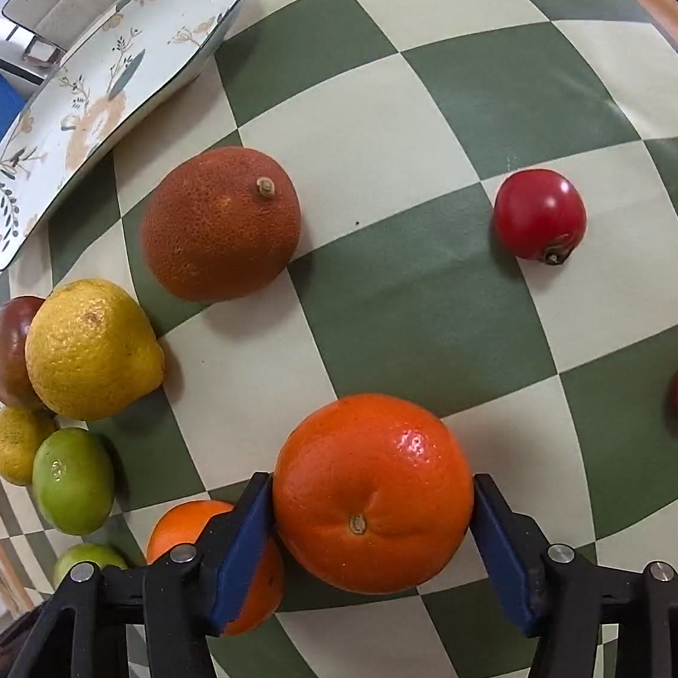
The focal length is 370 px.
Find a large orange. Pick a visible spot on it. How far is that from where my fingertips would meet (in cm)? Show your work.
Where the fingertips would meet: at (373, 486), depth ≈ 12.9 cm
Large orange: at (374, 493), depth ≈ 8.9 cm
Ahead = object depth − fingertip depth = 8.9 − 12.9 = -4.0 cm
Right of the fingertips ≈ 0.0 cm
Down from the fingertips ≈ -0.9 cm
Distance = √(ahead² + right² + down²) = √((-4.0)² + 0.0² + (-0.9)²) = 4.1 cm
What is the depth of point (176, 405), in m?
0.155
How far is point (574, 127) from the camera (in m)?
0.103
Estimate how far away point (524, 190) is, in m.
0.095
